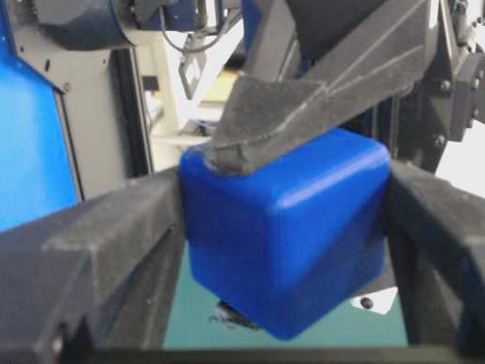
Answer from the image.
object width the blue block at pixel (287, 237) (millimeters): 45
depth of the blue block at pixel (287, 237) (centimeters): 12
